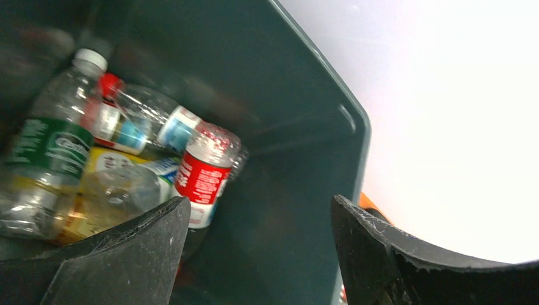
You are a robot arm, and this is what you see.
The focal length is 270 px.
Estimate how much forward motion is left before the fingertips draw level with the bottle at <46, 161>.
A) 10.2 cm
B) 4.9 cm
A) 10.2 cm
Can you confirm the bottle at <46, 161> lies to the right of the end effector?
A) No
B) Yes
A) No
